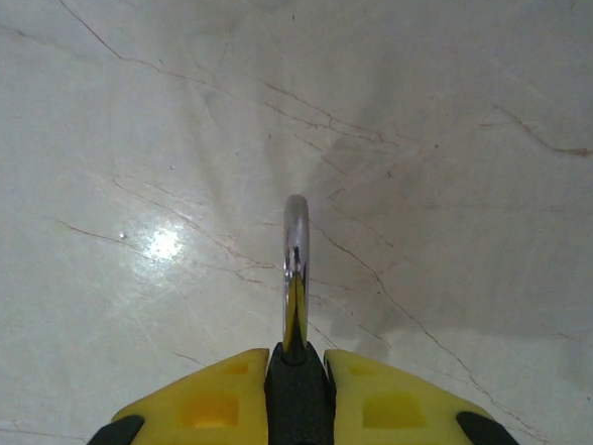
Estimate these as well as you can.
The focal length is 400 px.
viewer distance to the point at 79,129 ... 0.10 meters.
Distance (the point at 188,38, the point at 453,272) ... 0.09 meters.
depth reading for the point at 175,305 ... 0.12 meters.
measured depth of the point at 399,203 ... 0.10 meters.
the point at 79,129 / the point at 399,203 distance ... 0.08 meters.
